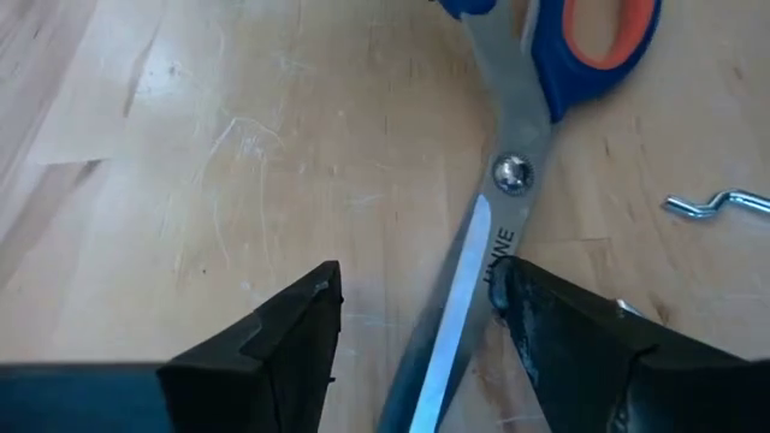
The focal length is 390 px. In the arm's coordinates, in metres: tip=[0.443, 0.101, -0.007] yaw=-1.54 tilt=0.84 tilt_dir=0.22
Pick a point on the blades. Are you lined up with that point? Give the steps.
Blades: at (474, 277)
Spot straight below the gripper: (420, 279)
Error right in the picture ≈ 0.014 m
Error up in the picture ≈ -0.002 m
Picture right, in the arm's axes = (cos(yaw), sin(yaw)) = (cos(-1.54), sin(-1.54)) = (0.031, -1.000)
Picture up, in the arm's axes = (-sin(yaw), cos(yaw)) = (1.000, 0.031)
Move = error right * picture right + error up * picture up = 0.014 * (0.031, -1.000) + (-0.002) * (1.000, 0.031) = (-0.002, -0.014) m
Target = tip + move = (0.443, 0.101) + (-0.002, -0.014) = (0.441, 0.087) m
Distance to move = sqrt((-0.002)^2 + (-0.014)^2) = 0.014 m
Lined up (within 0.02 m)? 0.014 < 0.02, so yes
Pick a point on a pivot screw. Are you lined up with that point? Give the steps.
Pivot screw: at (513, 175)
Spot straight below the gripper: (420, 279)
Error right in the picture ≈ 0.027 m
Error up in the picture ≈ 0.022 m
Picture right, in the arm's axes = (cos(yaw), sin(yaw)) = (cos(-1.54), sin(-1.54)) = (0.031, -1.000)
Picture up, in the arm's axes = (-sin(yaw), cos(yaw)) = (1.000, 0.031)
Move = error right * picture right + error up * picture up = 0.027 * (0.031, -1.000) + 0.022 * (1.000, 0.031) = (0.023, -0.026) m
Target = tip + move = (0.443, 0.101) + (0.023, -0.026) = (0.466, 0.075) m
Distance to move = sqrt(0.023^2 + (-0.026)^2) = 0.035 m
Lined up (within 0.02 m)? 0.035 >= 0.02, so no
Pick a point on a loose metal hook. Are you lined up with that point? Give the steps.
Loose metal hook: at (710, 206)
Spot straight below the gripper: (420, 279)
Error right in the picture ≈ 0.073 m
Error up in the picture ≈ 0.013 m
Picture right, in the arm's axes = (cos(yaw), sin(yaw)) = (cos(-1.54), sin(-1.54)) = (0.031, -1.000)
Picture up, in the arm's axes = (-sin(yaw), cos(yaw)) = (1.000, 0.031)
Move = error right * picture right + error up * picture up = 0.073 * (0.031, -1.000) + 0.013 * (1.000, 0.031) = (0.015, -0.073) m
Target = tip + move = (0.443, 0.101) + (0.015, -0.073) = (0.458, 0.028) m
Distance to move = sqrt(0.015^2 + (-0.073)^2) = 0.075 m
Lined up (within 0.02 m)? 0.075 >= 0.02, so no
